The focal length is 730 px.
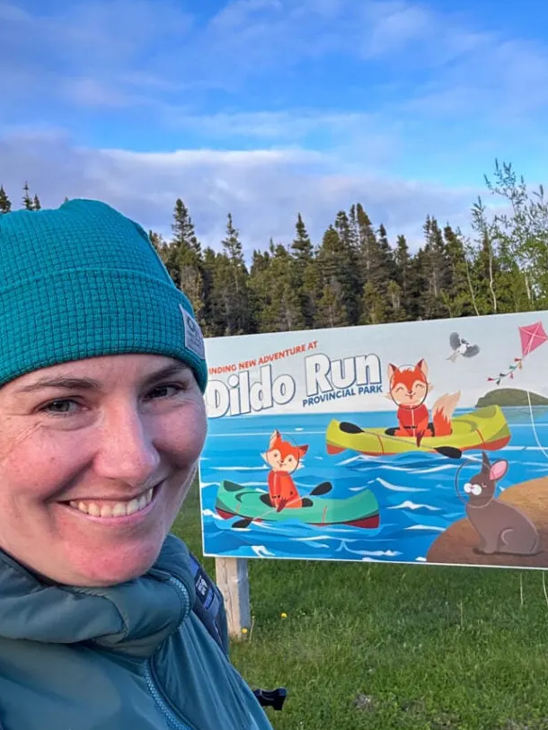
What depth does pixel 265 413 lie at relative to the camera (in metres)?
4.86

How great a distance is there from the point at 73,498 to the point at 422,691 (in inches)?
142

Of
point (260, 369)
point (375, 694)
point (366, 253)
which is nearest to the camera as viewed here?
point (375, 694)

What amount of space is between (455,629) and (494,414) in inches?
59.1

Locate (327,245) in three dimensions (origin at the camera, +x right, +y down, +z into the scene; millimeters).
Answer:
(4330, -9677, 58754)

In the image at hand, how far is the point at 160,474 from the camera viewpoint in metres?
1.07

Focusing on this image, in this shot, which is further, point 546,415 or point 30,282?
point 546,415

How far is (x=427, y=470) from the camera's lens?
4.51 meters

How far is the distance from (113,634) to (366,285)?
5197 centimetres

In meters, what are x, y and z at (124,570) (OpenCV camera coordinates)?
(-0.20, 0.28, 1.01)

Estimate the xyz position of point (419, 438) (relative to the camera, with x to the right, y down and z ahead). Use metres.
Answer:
(0.90, 0.45, 4.53)

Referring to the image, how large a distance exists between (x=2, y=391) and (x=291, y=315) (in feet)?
161

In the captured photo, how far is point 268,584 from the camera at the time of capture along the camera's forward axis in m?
6.07

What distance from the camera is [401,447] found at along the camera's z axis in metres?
4.57

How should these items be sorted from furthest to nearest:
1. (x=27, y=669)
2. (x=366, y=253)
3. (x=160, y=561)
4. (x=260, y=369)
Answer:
(x=366, y=253) > (x=260, y=369) > (x=160, y=561) > (x=27, y=669)

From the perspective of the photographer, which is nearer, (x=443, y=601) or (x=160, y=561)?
(x=160, y=561)

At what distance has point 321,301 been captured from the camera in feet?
166

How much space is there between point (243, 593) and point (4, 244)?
175 inches

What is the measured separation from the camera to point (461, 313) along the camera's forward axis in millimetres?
16735

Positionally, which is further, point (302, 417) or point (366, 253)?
point (366, 253)

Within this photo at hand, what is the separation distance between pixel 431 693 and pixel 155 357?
359cm

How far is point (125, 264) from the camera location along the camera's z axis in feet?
3.48

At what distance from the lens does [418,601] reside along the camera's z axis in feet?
17.8
